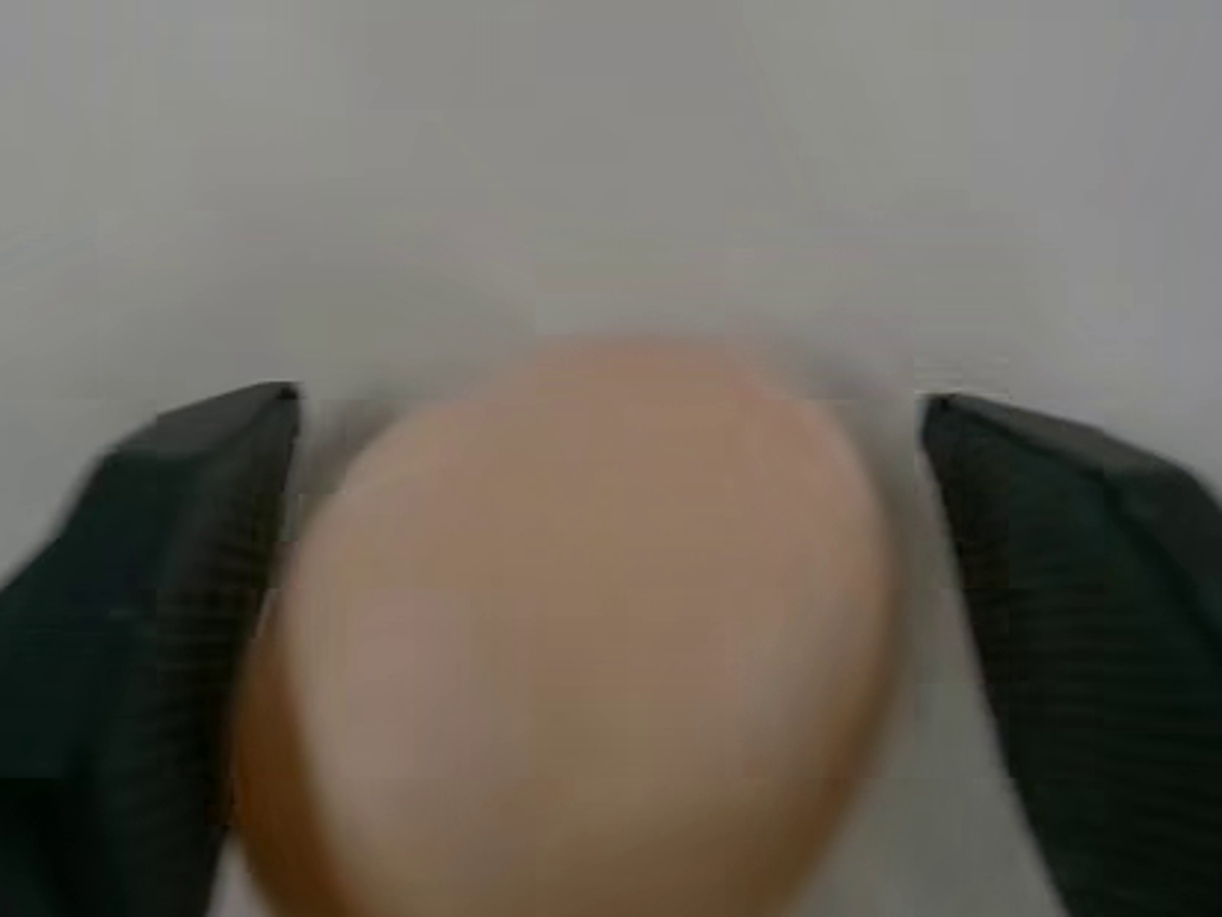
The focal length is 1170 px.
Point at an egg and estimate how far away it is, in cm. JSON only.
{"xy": [557, 714], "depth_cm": 7.1}
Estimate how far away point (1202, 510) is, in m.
0.072
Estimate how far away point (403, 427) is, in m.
0.091
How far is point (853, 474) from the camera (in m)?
0.086
